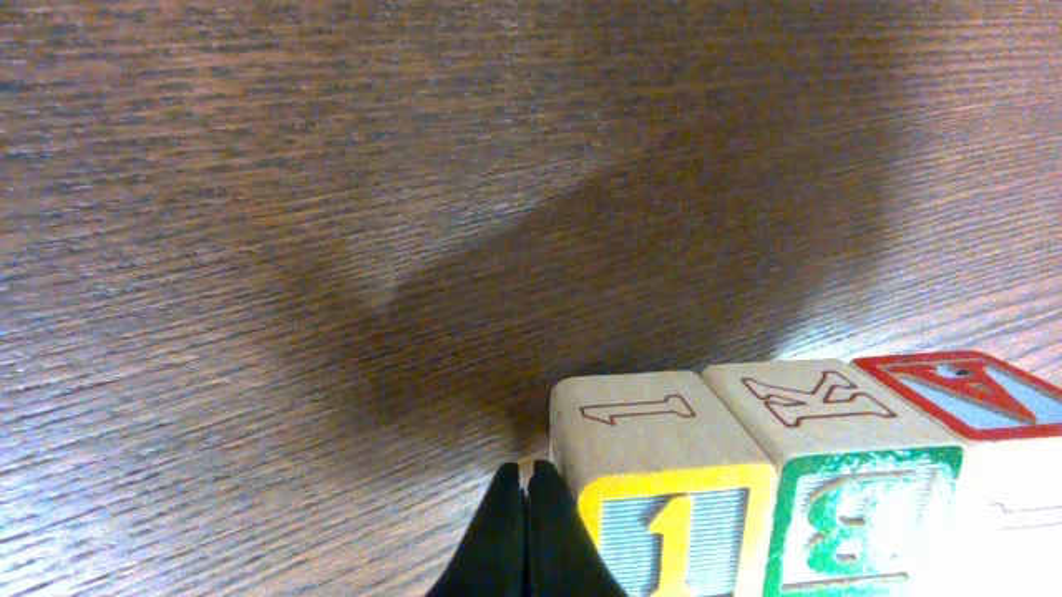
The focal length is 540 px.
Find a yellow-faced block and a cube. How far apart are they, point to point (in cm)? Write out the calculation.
Yellow-faced block: at (661, 463), depth ~ 8.1 cm
Cube: at (868, 463), depth ~ 8.2 cm
Gap across the image ~ 3.2 cm
Depth gap = 8.2 - 8.1 = 0.1 cm
Total distance = sqrt(gap across the image**2 + depth gap**2) = sqrt(3.2**2 + 0.1**2) = 3.2 cm
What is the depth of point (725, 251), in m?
0.115
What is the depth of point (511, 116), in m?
0.087
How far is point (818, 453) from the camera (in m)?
0.081
